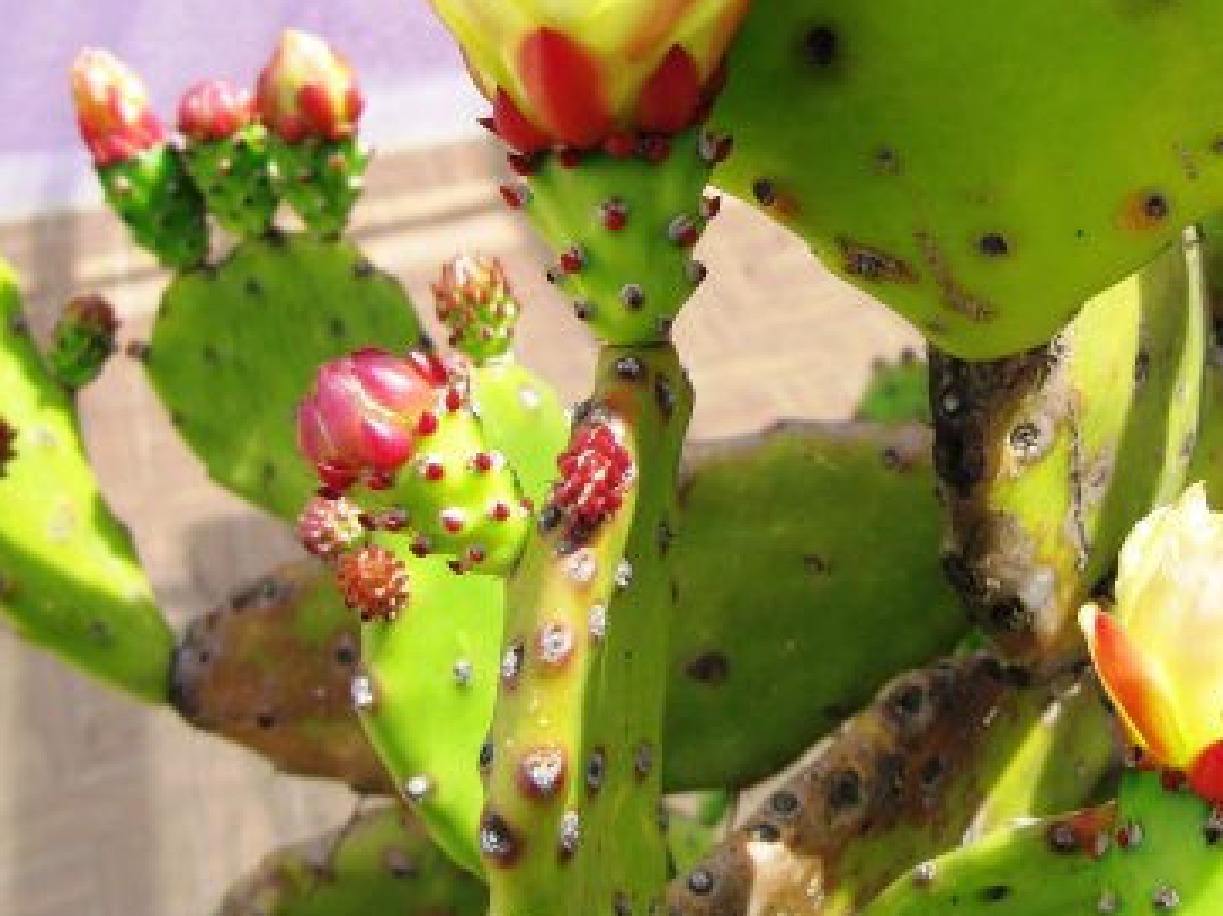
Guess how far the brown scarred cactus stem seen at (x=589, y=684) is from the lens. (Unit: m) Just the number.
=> 0.439
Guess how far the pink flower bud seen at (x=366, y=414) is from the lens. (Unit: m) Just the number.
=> 0.448
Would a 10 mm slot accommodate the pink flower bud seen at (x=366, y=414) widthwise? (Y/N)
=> N
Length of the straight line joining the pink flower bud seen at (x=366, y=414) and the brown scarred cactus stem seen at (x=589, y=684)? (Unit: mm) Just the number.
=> 62
